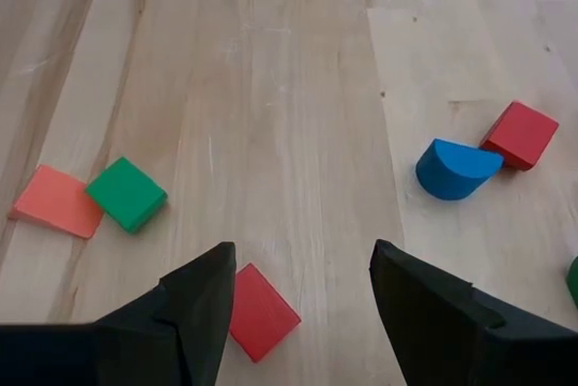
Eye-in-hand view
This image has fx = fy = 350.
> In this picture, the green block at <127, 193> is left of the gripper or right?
For alignment with the green block at <127, 193>, the direction of travel is left.
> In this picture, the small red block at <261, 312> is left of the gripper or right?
For alignment with the small red block at <261, 312>, the direction of travel is left.
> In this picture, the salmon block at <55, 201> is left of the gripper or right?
For alignment with the salmon block at <55, 201>, the direction of travel is left.
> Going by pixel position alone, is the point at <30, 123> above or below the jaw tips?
The point at <30, 123> appears above the jaw tips in the 2D image.
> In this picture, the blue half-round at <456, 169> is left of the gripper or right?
For alignment with the blue half-round at <456, 169>, the direction of travel is right.
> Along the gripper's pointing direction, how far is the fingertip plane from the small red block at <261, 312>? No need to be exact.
The remaining forward travel before the fingers are even with the small red block at <261, 312> is 4 cm.
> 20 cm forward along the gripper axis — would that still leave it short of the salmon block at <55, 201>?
No
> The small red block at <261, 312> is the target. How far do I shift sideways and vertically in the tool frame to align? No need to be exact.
The sideways and vertical offset from the gripper's axis to the small red block at <261, 312> is 2 cm left and 6 cm down.
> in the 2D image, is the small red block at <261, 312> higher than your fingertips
No.
